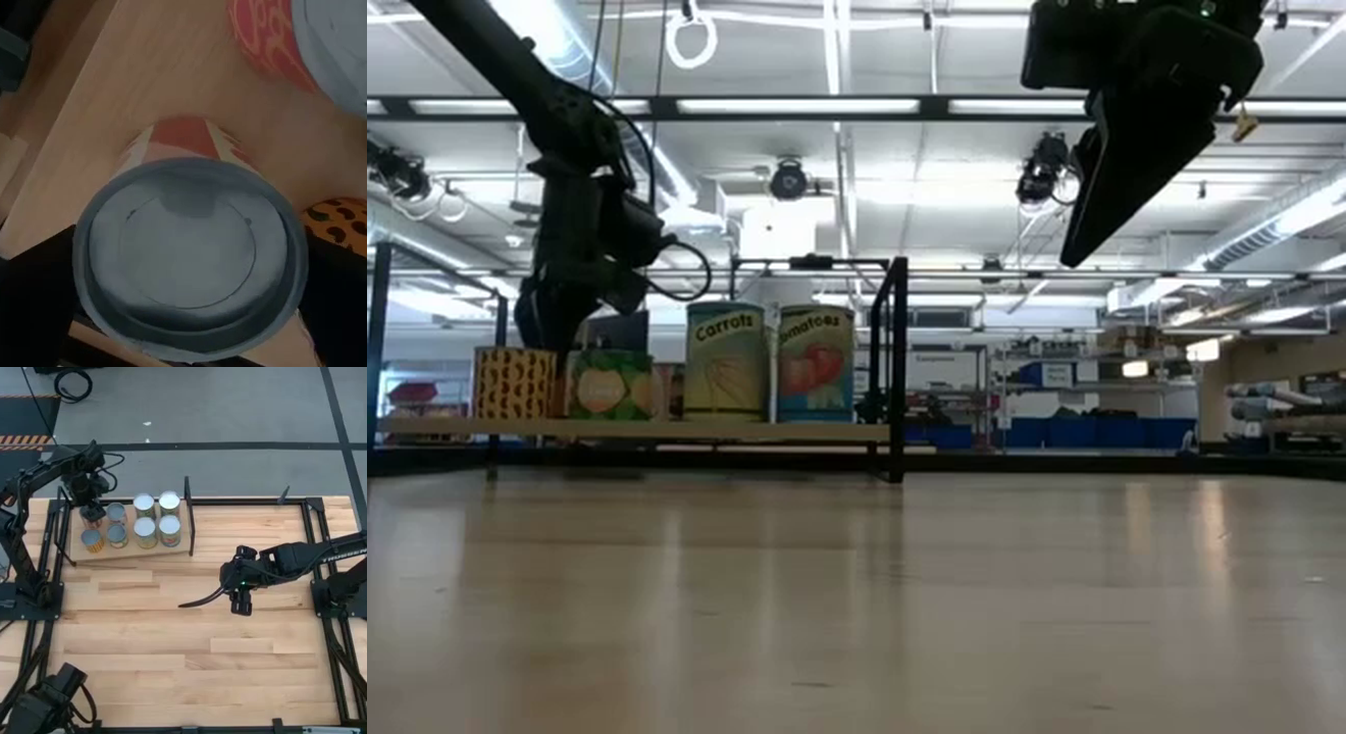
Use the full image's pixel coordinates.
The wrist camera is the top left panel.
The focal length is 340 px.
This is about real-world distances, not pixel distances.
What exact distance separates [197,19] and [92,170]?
2.79 inches

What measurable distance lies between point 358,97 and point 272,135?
55mm

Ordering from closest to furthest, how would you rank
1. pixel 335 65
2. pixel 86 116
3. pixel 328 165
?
pixel 335 65 < pixel 86 116 < pixel 328 165

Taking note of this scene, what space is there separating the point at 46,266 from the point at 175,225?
1.34 inches

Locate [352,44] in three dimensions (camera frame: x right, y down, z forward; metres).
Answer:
(0.041, -0.033, 0.083)

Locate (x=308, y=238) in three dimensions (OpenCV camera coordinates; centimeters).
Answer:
(3.5, 1.6, 9.7)

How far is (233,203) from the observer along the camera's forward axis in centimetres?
8.9

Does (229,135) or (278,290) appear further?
(229,135)

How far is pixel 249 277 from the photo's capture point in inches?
3.70

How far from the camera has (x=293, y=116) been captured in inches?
5.52

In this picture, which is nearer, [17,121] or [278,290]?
[278,290]

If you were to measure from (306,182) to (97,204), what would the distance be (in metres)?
0.10

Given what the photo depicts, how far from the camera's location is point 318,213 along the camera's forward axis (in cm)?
15.4

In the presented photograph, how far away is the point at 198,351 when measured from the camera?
0.302ft

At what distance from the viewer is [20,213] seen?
0.14m

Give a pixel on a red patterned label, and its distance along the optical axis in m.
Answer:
(268, 37), 0.100 m

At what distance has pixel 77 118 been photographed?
13.0 cm

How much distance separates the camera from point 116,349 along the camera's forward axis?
0.755 ft
